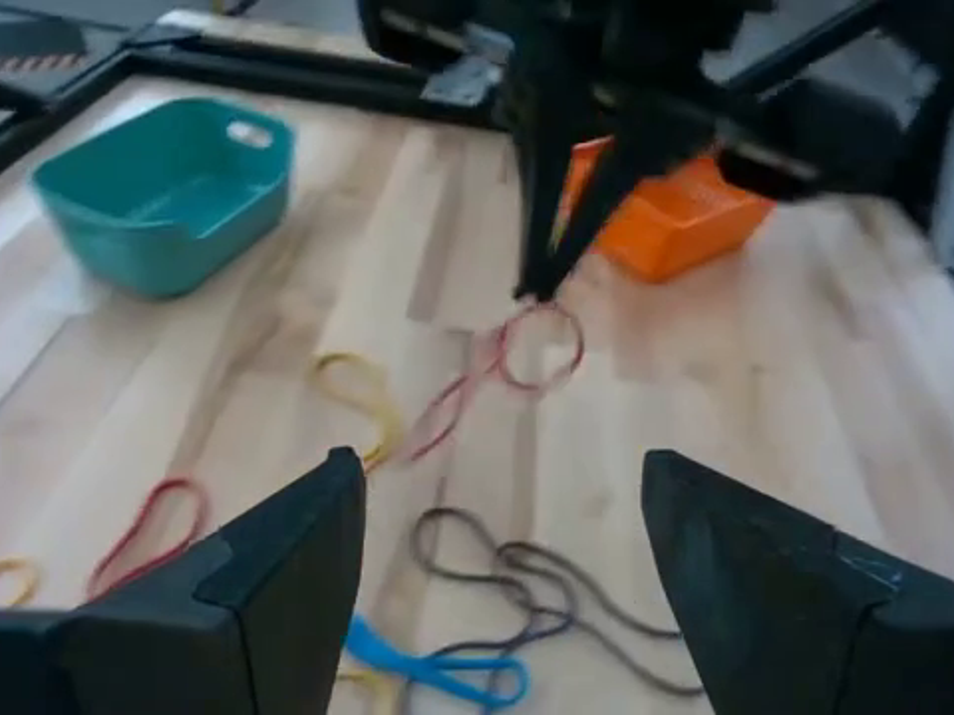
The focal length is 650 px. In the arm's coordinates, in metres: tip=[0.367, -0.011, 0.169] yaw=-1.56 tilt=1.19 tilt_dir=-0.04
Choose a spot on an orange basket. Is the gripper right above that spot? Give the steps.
Orange basket: pixel (670, 245)
Spot straight below the gripper: below the picture
Gap right in the picture ≈ 0.153 m
Gap up in the picture ≈ 0.299 m
Picture right, in the arm's axes = (cos(yaw), sin(yaw)) = (cos(-1.56), sin(-1.56)) = (0.011, -1.000)
Picture up, in the arm's axes = (-sin(yaw), cos(yaw)) = (1.000, 0.011)
Move = gap right · picture right + gap up · picture up = 0.153 · (0.011, -1.000) + 0.299 · (1.000, 0.011) = (0.301, -0.150) m
Goal = tip + move = (0.367, -0.011) + (0.301, -0.150) = (0.668, -0.161) m
Length of the move = √(0.301² + (-0.150)²) = 0.336 m
Lined up (within 0.02 m)? 0.336 ≥ 0.02, so no
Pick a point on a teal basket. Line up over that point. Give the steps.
Teal basket: pixel (161, 195)
Spot straight below the gripper: below the picture
Gap right in the picture ≈ -0.198 m
Gap up in the picture ≈ 0.354 m
Picture right, in the arm's axes = (cos(yaw), sin(yaw)) = (cos(-1.56), sin(-1.56)) = (0.011, -1.000)
Picture up, in the arm's axes = (-sin(yaw), cos(yaw)) = (1.000, 0.011)
Move = gap right · picture right + gap up · picture up = -0.198 · (0.011, -1.000) + 0.354 · (1.000, 0.011) = (0.352, 0.202) m
Goal = tip + move = (0.367, -0.011) + (0.352, 0.202) = (0.719, 0.191) m
Length of the move = √(0.352² + 0.202²) = 0.406 m
Lined up before moving (within 0.02 m)? 0.406 ≥ 0.02, so no
